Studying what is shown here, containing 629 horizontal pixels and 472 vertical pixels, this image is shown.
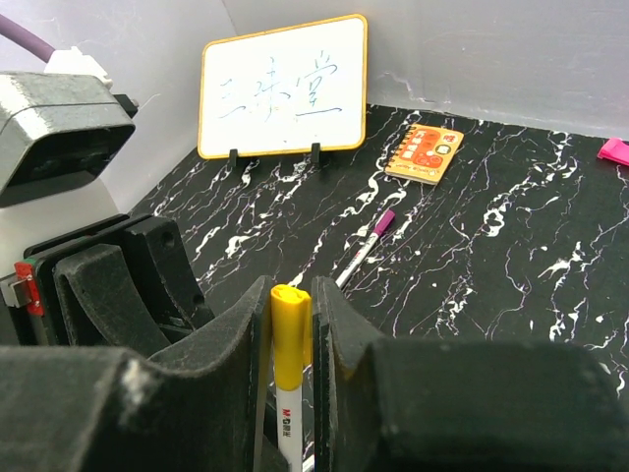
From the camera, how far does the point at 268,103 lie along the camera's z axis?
0.64 meters

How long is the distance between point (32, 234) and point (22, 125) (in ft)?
0.15

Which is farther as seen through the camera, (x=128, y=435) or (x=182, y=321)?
(x=182, y=321)

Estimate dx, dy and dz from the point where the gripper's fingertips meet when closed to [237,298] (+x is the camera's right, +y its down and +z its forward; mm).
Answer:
(-93, 59, 352)

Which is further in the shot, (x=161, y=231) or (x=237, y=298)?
(x=237, y=298)

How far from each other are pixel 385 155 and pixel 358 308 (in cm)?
25.6

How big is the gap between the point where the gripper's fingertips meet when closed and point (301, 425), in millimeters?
59

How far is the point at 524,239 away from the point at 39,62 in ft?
2.27

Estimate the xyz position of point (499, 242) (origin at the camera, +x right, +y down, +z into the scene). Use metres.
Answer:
(0.212, 0.003, 0.442)

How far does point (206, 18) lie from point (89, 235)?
70.9cm

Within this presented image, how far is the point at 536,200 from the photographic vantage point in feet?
1.51

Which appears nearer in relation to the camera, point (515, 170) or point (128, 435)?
point (128, 435)

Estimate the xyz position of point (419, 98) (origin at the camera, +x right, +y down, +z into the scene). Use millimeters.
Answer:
(172, -233, 638)

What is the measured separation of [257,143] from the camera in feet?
2.08

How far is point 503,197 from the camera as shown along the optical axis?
0.48 metres

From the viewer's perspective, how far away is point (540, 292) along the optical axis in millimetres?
394

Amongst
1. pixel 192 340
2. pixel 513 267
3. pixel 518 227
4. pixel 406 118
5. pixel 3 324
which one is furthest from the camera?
pixel 406 118

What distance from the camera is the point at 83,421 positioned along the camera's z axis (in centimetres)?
2.9

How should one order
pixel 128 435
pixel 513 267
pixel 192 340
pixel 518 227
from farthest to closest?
pixel 518 227, pixel 513 267, pixel 192 340, pixel 128 435

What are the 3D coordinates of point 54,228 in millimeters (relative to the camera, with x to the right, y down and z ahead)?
(-101, -4, 148)

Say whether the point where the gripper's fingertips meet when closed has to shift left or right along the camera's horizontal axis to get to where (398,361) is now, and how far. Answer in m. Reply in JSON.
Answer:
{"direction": "right", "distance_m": 0.016}

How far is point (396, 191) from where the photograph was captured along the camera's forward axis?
21.09 inches

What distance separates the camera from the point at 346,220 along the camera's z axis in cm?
52.9

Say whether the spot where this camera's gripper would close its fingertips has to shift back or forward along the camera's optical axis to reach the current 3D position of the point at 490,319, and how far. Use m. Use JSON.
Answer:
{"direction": "forward", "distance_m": 0.242}

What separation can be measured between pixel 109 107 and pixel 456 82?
561 millimetres

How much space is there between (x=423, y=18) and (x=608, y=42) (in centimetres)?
22.8

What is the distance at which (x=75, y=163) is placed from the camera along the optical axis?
0.14 metres
